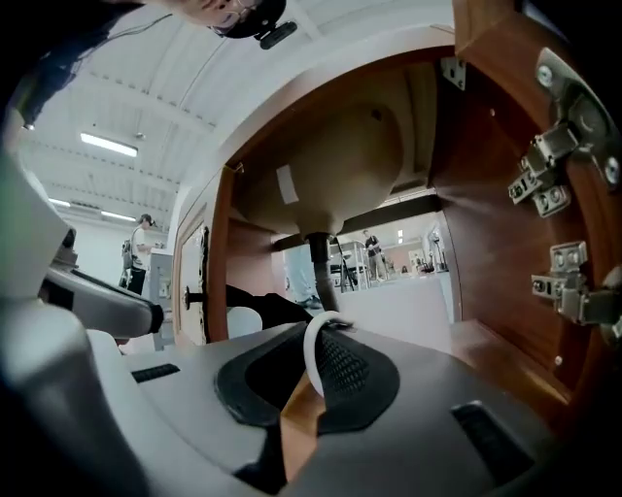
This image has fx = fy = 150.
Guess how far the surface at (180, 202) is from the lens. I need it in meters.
I'd estimate 2.293m.
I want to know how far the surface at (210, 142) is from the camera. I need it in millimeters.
It's about 1608mm away.
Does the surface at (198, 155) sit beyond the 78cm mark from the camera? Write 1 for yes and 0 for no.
1
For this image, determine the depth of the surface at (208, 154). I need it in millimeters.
It's roughly 1776mm from the lens.
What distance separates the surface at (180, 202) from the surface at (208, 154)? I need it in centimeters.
I get 127.0cm.
